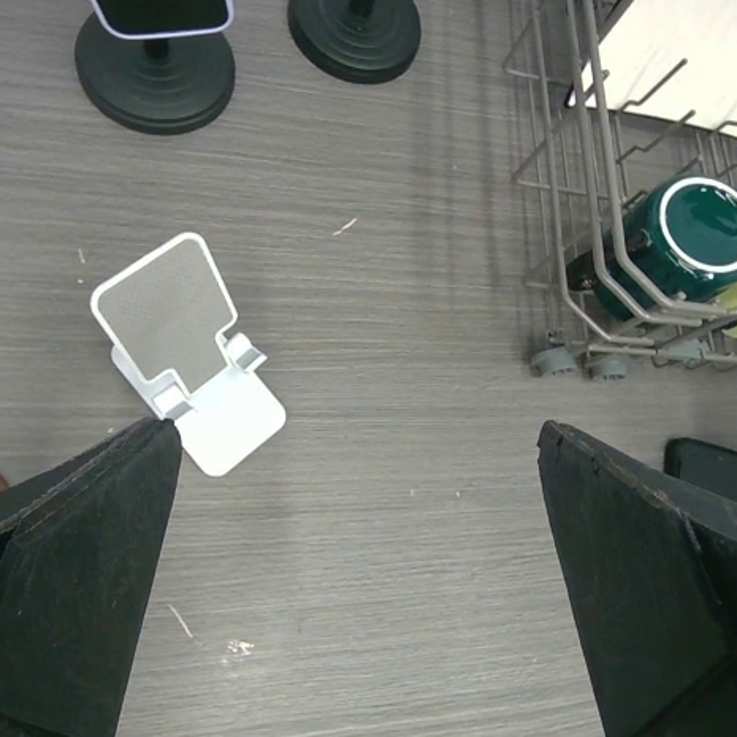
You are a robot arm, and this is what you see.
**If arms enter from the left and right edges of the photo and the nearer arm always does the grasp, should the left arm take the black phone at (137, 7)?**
yes

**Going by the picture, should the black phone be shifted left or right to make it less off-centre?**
right

